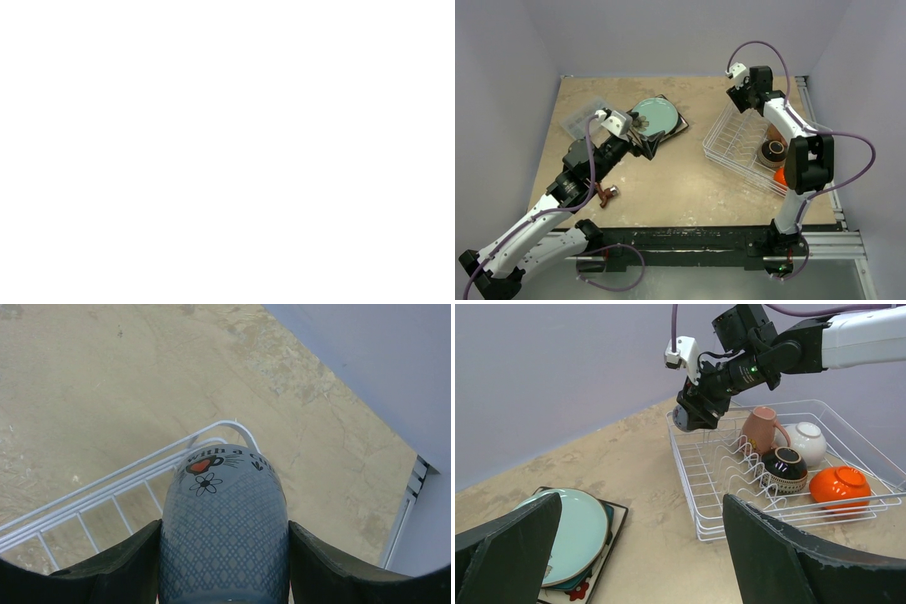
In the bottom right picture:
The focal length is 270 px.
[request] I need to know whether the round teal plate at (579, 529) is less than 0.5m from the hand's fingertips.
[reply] Yep.
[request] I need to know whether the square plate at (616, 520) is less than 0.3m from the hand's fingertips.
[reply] Nope.
